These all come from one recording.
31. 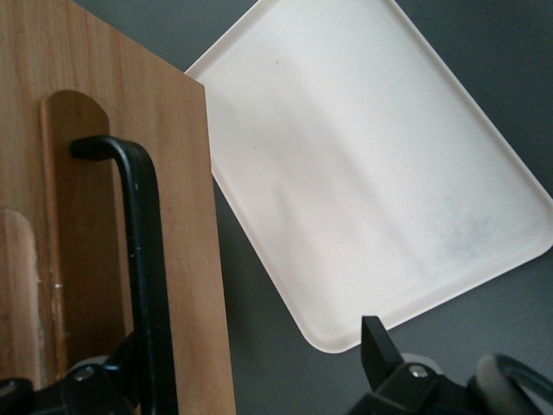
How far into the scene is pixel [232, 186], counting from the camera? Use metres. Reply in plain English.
Pixel [232, 186] sits about 0.410 m away.

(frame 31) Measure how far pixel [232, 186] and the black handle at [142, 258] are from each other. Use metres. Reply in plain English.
Best guess: 0.295 m.

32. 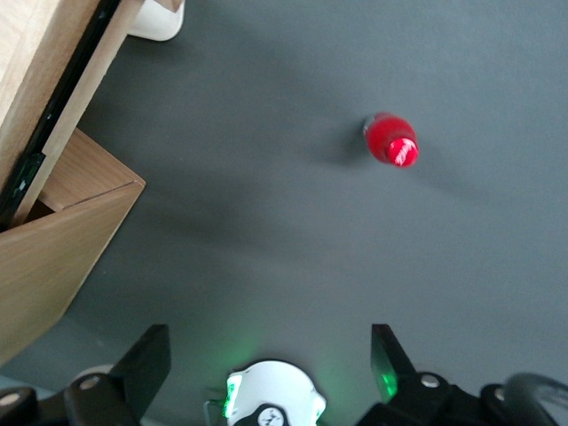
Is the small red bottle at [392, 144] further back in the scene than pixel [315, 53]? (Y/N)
N

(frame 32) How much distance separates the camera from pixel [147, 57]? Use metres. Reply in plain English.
It's 0.493 m away.

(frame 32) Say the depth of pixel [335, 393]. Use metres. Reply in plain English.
Around 0.653 m.

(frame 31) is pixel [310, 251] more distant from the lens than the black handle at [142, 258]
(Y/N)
Y

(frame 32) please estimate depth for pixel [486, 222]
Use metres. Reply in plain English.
It's about 0.506 m away.

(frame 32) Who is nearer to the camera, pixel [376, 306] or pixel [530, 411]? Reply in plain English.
The closer one is pixel [530, 411].

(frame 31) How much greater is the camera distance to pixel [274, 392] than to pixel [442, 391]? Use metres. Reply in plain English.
Approximately 0.300 m.

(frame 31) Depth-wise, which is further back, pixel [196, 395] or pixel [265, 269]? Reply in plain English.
My answer is pixel [265, 269].

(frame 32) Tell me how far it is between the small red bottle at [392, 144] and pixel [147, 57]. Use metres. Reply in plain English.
Estimated: 0.387 m.

